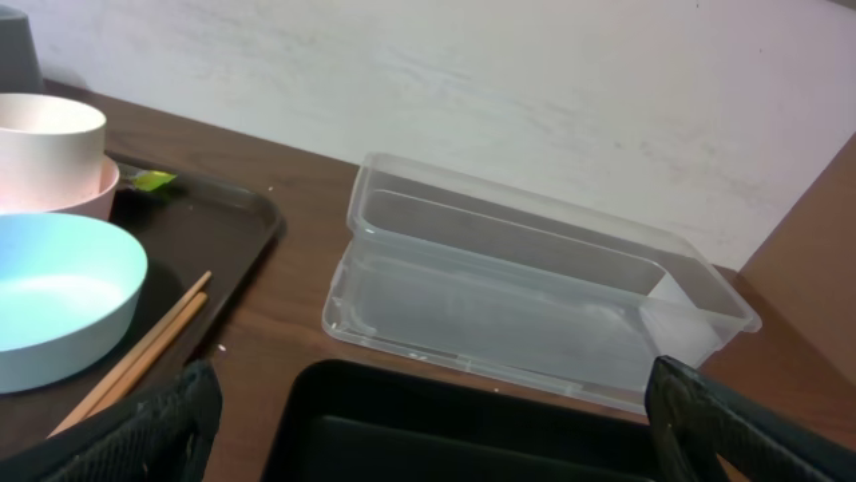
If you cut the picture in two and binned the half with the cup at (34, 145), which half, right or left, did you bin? Left
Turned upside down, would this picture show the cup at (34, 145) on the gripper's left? No
